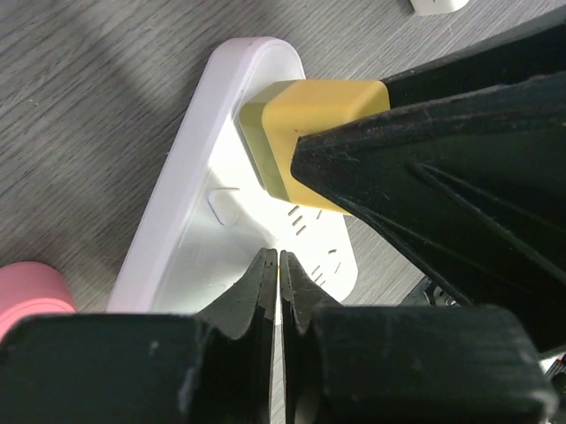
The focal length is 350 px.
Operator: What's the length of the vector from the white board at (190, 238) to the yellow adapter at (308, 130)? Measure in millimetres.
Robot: 59 millimeters
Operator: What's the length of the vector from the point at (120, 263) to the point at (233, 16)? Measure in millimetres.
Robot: 123 millimeters
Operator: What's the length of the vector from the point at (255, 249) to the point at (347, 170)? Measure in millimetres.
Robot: 69 millimeters
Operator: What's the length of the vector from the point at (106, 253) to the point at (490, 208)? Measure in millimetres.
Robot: 151 millimeters
